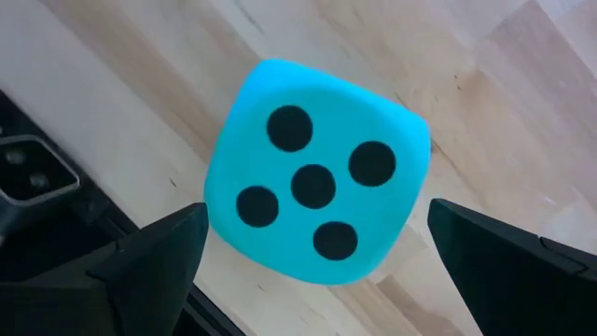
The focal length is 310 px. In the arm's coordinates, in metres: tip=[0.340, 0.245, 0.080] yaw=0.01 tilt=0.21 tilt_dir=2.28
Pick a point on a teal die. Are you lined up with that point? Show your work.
Teal die: pixel (313, 188)
Where the gripper would land: (328, 209)
Offset right in the image ≈ -0.006 m
Offset up in the image ≈ 0.008 m
Image right, in the arm's axes = (cos(yaw), sin(yaw)) = (cos(0.01), sin(0.01)) = (1.000, 0.010)
Image up, in the arm's axes = (-sin(yaw), cos(yaw)) = (-0.010, 1.000)
Move = offset right × image right + offset up × image up = -0.006 × (1.000, 0.010) + 0.008 × (-0.010, 1.000) = (-0.006, 0.008) m
New position = tip + move = (0.340, 0.245) + (-0.006, 0.008) = (0.334, 0.253) m
Distance to move = √((-0.006)² + 0.008²) = 0.010 m
Lined up (within 0.02 m)? 0.010 < 0.02, so yes
